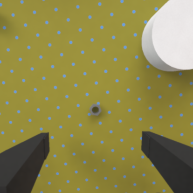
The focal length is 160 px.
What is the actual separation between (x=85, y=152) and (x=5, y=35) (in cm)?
13.0

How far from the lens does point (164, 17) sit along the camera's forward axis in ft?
0.411

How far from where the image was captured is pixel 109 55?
0.150 m

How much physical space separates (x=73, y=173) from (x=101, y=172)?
0.028 meters

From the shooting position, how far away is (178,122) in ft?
0.520

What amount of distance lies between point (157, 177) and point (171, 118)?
0.060 meters

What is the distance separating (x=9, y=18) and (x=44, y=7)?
32 millimetres

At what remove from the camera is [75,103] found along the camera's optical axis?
152mm

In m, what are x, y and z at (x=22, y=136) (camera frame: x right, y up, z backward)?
(-0.071, -0.039, -0.153)

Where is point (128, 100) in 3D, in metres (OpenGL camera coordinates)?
(0.030, -0.004, -0.155)

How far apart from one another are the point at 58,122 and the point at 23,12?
0.102 metres

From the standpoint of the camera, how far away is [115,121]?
0.156m

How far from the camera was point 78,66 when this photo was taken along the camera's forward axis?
0.490 feet

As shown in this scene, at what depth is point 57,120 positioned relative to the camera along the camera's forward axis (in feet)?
0.502

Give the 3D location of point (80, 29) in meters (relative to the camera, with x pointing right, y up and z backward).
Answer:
(-0.014, 0.058, -0.147)

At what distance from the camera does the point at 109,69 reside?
0.151 meters

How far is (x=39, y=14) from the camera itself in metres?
0.144
